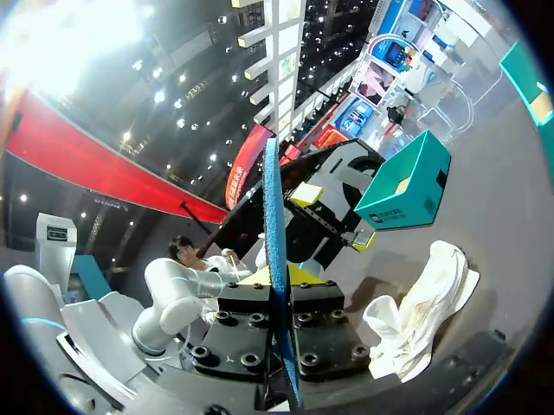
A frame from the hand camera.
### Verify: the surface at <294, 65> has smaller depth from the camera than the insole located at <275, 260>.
no

